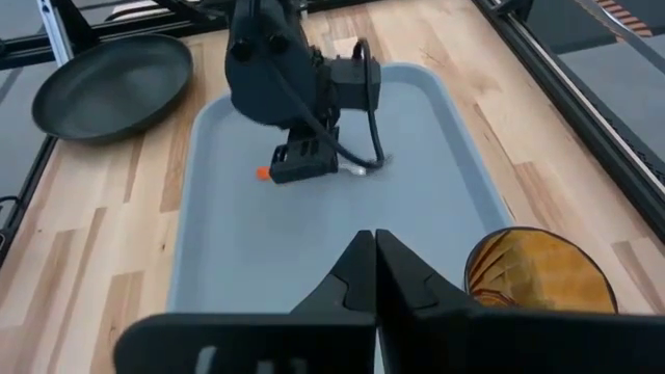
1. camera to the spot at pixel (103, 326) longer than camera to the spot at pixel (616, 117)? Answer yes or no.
no
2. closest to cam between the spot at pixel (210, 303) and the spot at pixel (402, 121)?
the spot at pixel (210, 303)
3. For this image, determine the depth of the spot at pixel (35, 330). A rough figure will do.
14 inches
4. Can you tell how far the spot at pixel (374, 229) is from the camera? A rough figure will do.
15 inches
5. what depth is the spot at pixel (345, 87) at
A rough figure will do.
13 inches
